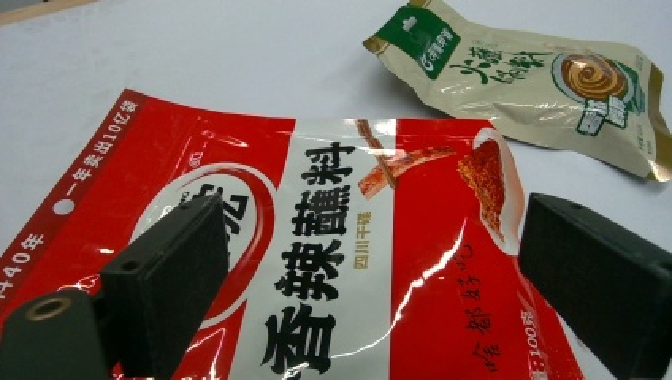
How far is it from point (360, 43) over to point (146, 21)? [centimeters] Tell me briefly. That's roughly 18.8cm.
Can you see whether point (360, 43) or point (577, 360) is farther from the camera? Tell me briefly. Point (360, 43).
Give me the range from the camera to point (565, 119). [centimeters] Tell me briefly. I'd estimate 18.6cm.
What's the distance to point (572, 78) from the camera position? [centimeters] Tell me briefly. Somewhere near 20.2cm.
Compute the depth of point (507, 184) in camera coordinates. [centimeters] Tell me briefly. 16.3cm, roughly.
